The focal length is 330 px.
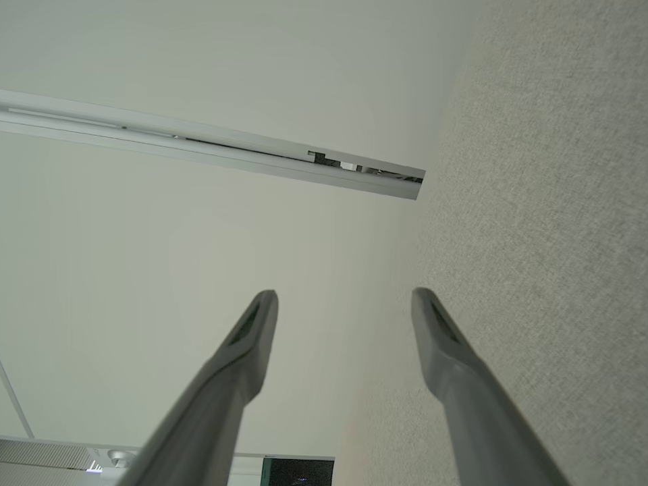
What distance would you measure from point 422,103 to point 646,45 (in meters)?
0.541

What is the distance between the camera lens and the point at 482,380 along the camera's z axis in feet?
0.224

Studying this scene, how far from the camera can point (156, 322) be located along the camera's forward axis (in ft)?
2.785

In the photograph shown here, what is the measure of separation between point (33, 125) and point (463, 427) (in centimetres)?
85.6

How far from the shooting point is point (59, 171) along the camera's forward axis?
685 mm

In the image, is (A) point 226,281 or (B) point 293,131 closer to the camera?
(B) point 293,131

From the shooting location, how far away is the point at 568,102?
0.179 meters

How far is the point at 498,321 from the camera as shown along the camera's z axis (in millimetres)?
198

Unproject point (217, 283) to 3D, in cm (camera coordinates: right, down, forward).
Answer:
(-25.3, 9.8, 80.7)

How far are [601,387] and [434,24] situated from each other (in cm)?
64.0

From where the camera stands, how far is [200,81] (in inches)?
24.76

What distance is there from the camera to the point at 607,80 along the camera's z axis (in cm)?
15.6

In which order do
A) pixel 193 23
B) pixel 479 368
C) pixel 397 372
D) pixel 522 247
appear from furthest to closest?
pixel 193 23 > pixel 397 372 > pixel 522 247 > pixel 479 368

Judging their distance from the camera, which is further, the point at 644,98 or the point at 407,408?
the point at 407,408

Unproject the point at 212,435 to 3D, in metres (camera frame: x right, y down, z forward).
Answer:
(-0.021, 0.037, 0.062)

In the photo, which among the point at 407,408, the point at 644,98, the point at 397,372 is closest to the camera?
the point at 644,98

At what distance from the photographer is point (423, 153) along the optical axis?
2.264 feet

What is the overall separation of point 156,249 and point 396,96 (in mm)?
600

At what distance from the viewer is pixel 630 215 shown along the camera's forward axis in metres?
0.131

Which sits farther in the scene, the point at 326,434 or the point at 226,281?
the point at 326,434

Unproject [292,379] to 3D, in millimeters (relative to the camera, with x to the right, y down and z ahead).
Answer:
(-92, 401, 956)

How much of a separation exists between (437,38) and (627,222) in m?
0.588

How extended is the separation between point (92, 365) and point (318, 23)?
986mm
